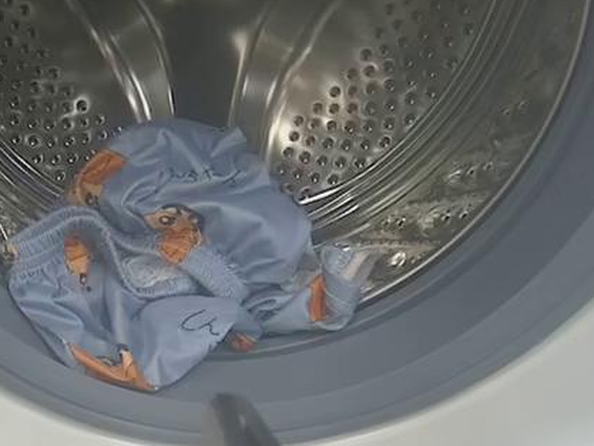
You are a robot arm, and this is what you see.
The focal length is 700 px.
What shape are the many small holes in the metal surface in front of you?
Round
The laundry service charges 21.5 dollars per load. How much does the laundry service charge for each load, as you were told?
21.5 dollars
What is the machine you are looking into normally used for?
Washing or drying laundry
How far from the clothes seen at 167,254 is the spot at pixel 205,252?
19 millimeters
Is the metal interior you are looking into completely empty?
No, there is blue patterned fabric inside it.
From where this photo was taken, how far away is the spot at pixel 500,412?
325 millimeters
